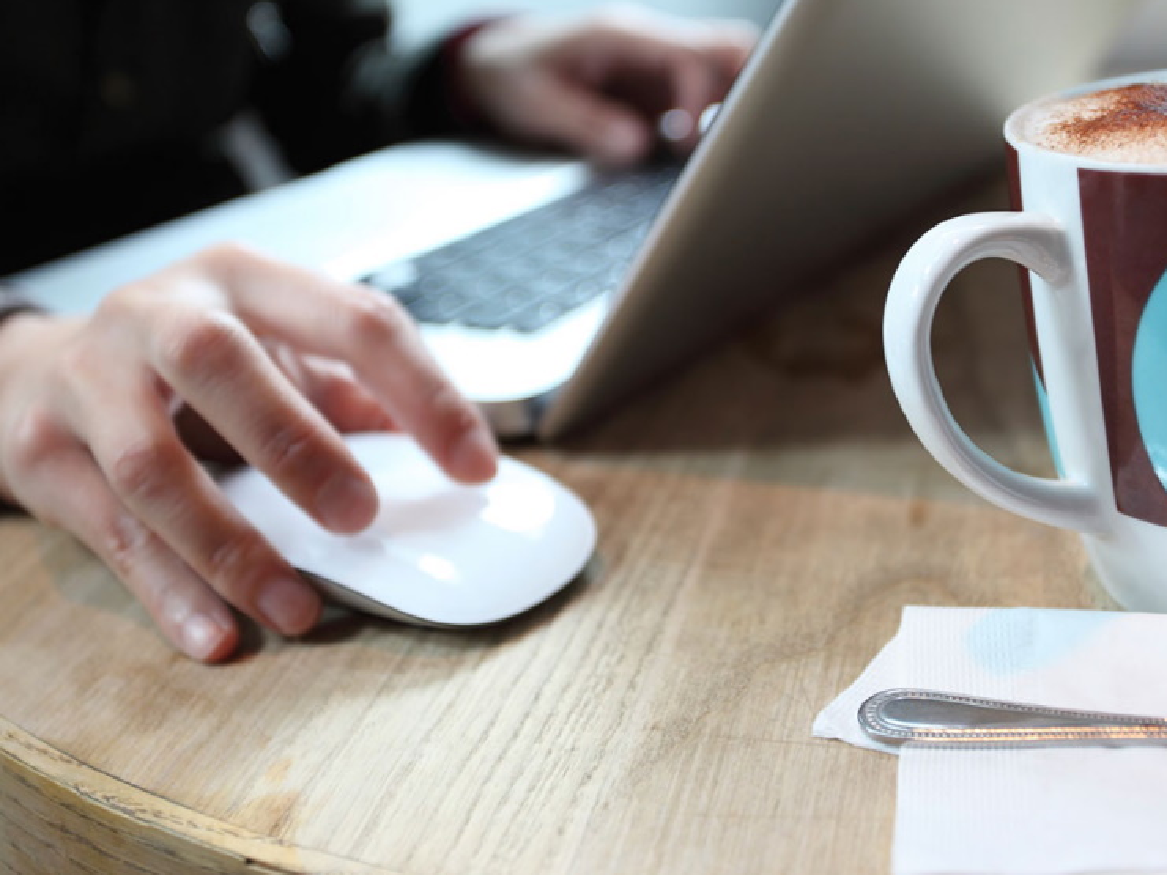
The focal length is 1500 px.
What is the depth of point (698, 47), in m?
0.724
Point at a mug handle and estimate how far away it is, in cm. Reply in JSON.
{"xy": [922, 369], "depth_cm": 29.4}
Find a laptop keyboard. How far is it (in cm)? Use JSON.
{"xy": [534, 257], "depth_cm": 52.9}
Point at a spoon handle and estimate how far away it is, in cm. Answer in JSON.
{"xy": [1081, 727], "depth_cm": 27.7}
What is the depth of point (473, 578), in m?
0.337
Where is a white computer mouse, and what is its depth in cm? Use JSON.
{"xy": [430, 537], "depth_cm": 35.0}
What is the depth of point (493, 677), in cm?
32.0
